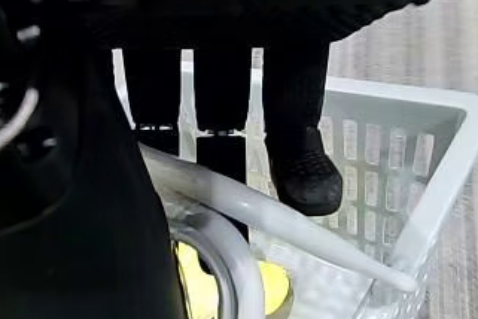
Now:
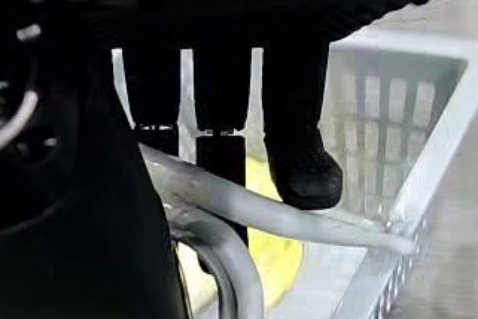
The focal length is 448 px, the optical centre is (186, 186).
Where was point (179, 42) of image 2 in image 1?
on the gripper
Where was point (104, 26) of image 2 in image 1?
on the gripper
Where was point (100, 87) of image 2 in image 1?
on the gripper
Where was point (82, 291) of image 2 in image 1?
on the gripper
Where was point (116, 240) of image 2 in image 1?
on the gripper
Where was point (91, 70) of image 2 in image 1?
on the gripper
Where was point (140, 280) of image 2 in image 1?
on the gripper
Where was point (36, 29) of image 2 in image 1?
on the gripper
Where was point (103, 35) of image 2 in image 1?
on the gripper
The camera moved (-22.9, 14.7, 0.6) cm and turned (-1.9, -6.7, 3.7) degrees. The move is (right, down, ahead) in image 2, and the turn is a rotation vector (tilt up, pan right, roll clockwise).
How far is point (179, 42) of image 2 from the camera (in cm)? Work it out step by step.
In image 1: it moves with the camera, so can't triangulate
Depth by eye: about 7.6 cm
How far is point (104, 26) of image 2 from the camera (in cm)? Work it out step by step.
In image 1: it moves with the camera, so can't triangulate
Depth by eye: about 6.2 cm
